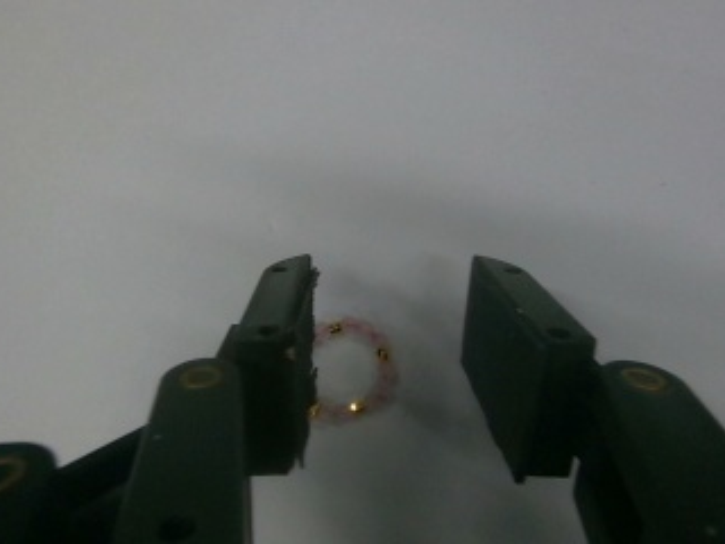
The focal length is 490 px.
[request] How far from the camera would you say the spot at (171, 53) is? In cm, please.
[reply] 16.9 cm
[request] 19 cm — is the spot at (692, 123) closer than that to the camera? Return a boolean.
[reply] true
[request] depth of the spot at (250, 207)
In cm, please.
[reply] 14.6 cm
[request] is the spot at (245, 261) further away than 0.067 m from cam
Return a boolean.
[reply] true
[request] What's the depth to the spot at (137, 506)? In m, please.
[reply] 0.049 m
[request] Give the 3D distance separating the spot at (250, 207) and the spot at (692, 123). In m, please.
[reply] 0.133 m
